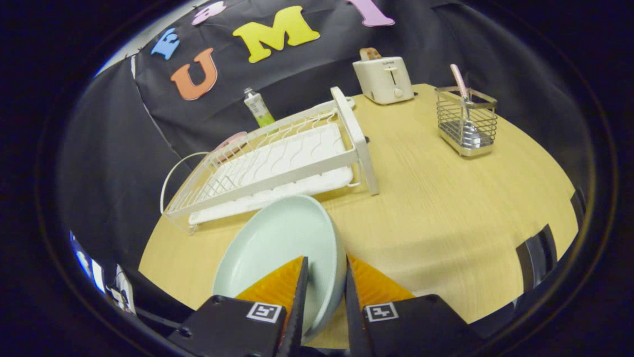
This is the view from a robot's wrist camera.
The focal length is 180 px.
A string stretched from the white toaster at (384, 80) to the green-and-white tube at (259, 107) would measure 0.414 metres.
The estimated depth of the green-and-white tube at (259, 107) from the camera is 0.553 metres.
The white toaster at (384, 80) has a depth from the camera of 0.403 metres.
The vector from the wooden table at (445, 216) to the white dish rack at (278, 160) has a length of 0.343 metres.
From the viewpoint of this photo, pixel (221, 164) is 0.529 metres away.
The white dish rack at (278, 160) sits 0.396 metres from the camera.
